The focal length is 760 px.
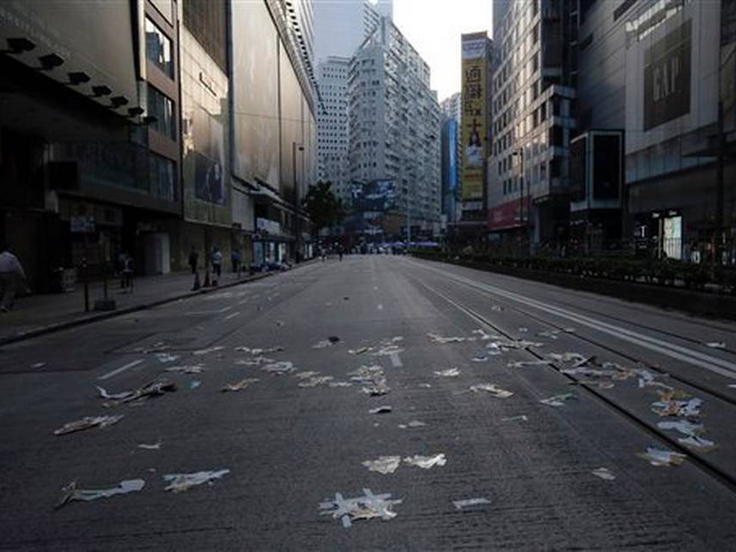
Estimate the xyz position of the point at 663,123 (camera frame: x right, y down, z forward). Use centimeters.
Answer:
(2130, -1094, 5403)

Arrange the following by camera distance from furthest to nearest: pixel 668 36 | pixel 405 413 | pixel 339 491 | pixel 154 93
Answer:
pixel 668 36 > pixel 154 93 > pixel 405 413 > pixel 339 491

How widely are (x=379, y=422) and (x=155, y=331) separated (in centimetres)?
1115

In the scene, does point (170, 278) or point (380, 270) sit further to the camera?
point (380, 270)

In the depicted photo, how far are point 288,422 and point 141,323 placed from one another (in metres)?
13.0

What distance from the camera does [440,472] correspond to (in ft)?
19.1

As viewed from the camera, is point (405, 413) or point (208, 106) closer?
point (405, 413)

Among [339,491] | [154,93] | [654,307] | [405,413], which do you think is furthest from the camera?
[154,93]

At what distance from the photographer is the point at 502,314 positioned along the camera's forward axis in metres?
18.4

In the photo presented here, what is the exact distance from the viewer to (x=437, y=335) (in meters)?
14.5

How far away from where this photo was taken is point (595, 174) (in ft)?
230

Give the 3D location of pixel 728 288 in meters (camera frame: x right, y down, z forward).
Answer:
(8.57, 0.31, 17.81)

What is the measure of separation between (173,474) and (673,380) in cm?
629

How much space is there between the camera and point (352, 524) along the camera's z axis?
483 cm

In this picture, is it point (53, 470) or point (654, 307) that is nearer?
point (53, 470)

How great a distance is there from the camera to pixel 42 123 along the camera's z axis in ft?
84.0

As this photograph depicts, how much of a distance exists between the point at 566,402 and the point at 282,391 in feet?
11.2

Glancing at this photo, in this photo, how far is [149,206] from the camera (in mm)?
43075

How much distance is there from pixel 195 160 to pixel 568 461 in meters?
52.2

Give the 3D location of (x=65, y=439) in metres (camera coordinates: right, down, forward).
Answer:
(-2.93, 1.58, 7.39)

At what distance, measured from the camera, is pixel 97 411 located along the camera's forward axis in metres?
8.63

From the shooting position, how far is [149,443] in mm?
7044

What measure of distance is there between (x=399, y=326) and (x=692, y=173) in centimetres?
3975
